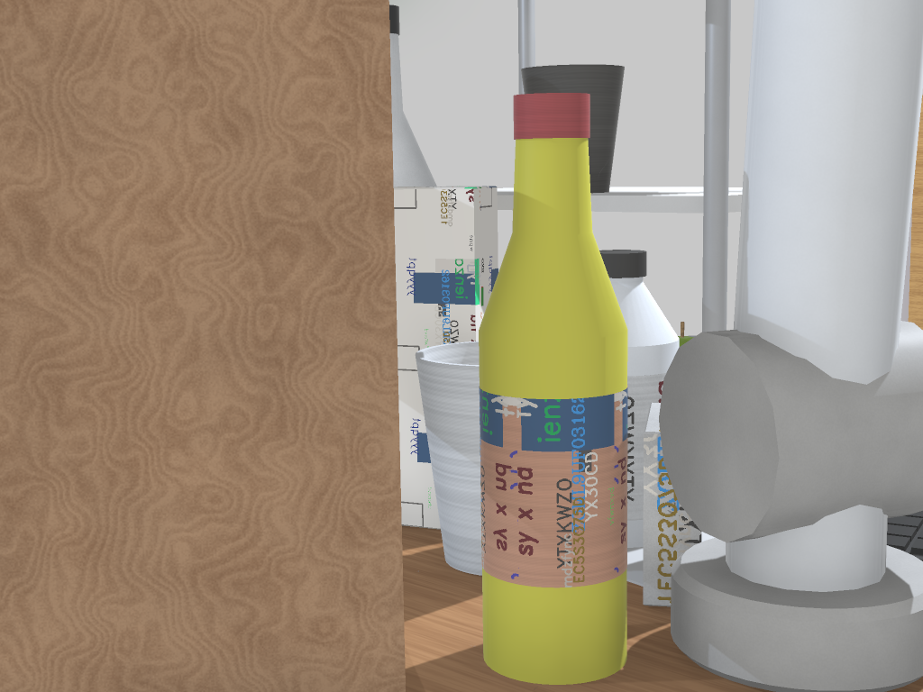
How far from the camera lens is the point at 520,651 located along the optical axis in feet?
1.647

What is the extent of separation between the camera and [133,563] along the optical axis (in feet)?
1.422

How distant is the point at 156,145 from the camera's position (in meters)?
0.416

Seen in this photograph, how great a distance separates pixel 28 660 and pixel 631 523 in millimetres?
337

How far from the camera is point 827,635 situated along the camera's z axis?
0.474 meters

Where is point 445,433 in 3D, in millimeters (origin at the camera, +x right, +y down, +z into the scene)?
(-8, 43, 620)

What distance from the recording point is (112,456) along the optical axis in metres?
0.427

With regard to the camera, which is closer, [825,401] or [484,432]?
[825,401]

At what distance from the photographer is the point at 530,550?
494mm

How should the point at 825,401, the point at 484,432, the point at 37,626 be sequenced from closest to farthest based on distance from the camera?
the point at 37,626, the point at 825,401, the point at 484,432

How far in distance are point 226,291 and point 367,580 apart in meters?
0.115

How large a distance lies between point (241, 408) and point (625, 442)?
6.25 inches

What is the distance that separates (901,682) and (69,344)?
33.2 cm

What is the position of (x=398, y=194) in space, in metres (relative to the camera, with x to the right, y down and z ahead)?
(-0.034, -0.083, 0.690)

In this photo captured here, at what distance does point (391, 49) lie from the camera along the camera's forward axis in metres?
0.782

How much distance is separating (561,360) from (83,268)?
7.00 inches

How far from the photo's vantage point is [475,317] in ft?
2.241

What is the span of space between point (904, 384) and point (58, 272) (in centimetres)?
31.6

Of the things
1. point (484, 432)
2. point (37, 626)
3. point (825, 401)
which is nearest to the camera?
point (37, 626)

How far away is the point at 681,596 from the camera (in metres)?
0.515

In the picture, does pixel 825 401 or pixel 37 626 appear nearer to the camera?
pixel 37 626

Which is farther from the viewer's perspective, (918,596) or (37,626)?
(918,596)

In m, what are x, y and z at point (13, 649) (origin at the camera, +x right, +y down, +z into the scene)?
(-0.152, 0.103, 0.429)
